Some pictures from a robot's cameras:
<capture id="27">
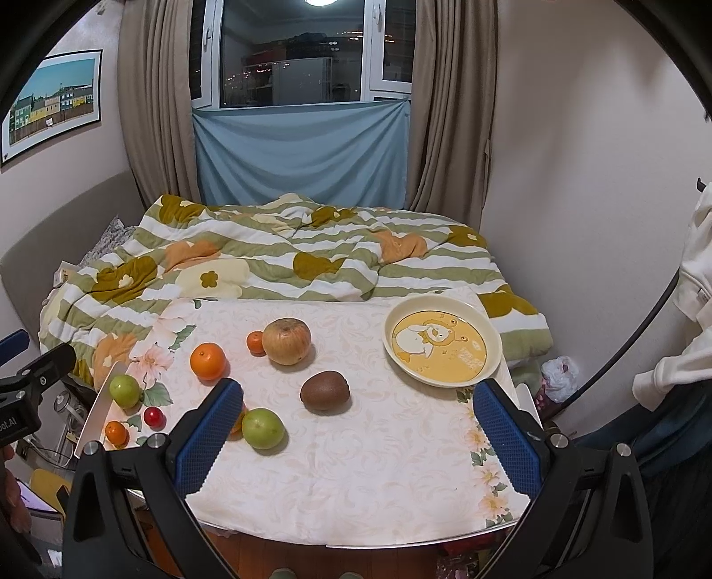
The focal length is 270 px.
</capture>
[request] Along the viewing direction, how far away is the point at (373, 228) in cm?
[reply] The camera sees the point at (373, 228) at a depth of 114.7 centimeters.
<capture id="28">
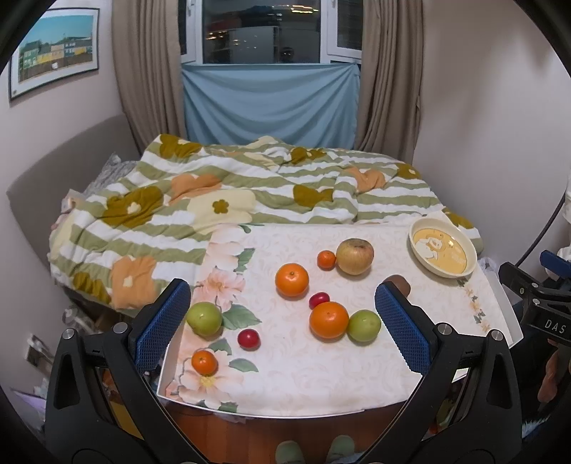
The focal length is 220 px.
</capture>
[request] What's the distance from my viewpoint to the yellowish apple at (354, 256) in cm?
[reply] The depth of the yellowish apple at (354, 256) is 37.0 centimeters.
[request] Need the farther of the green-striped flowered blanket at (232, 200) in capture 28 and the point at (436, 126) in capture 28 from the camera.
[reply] Of the pair the green-striped flowered blanket at (232, 200) in capture 28 and the point at (436, 126) in capture 28, the one farther out is the point at (436, 126) in capture 28.
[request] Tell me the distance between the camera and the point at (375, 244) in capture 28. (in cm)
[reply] Measured from the camera, the point at (375, 244) in capture 28 is 46.9 centimeters away.
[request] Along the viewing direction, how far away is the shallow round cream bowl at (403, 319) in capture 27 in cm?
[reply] Measured from the camera, the shallow round cream bowl at (403, 319) in capture 27 is 47.7 centimeters away.
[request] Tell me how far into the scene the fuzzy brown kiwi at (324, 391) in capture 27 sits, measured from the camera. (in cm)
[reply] The fuzzy brown kiwi at (324, 391) in capture 27 sits 33.0 centimeters from the camera.
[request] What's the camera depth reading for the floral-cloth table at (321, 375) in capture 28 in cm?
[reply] Looking through the camera, the floral-cloth table at (321, 375) in capture 28 is about 25.5 centimeters away.
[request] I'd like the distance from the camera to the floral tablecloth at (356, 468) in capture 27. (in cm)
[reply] The range from the camera to the floral tablecloth at (356, 468) in capture 27 is 28.4 centimeters.
